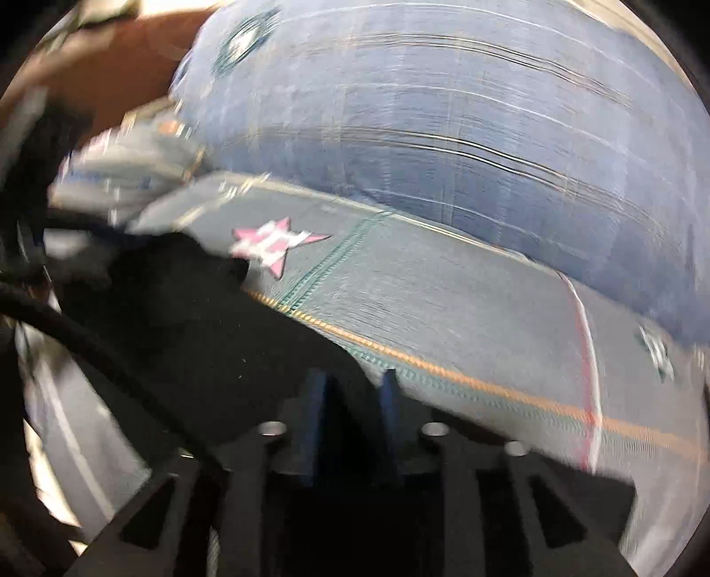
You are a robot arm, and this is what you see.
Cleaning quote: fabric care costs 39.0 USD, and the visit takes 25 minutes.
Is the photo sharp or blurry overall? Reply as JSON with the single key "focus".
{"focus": "blurry"}
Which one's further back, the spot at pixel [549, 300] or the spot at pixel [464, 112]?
the spot at pixel [464, 112]
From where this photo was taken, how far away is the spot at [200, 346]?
0.15 m
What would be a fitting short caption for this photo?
Black cloth on a patchwork sofa
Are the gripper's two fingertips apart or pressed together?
The gripper is open, with a gap between its fingertips.
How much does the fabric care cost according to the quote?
The fabric care costs 39.0 USD.
